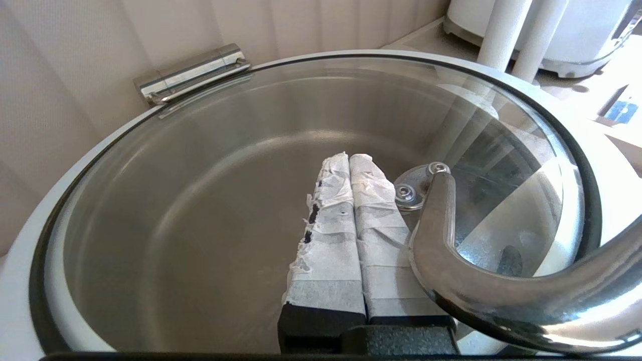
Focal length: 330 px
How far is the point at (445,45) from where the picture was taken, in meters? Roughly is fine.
0.57 m

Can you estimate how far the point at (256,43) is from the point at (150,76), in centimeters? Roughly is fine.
13 cm

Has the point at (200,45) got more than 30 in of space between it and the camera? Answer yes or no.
No

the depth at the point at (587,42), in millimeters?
451 mm

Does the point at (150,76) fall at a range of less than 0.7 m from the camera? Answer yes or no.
Yes

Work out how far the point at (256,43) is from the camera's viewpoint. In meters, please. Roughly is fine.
0.39 m

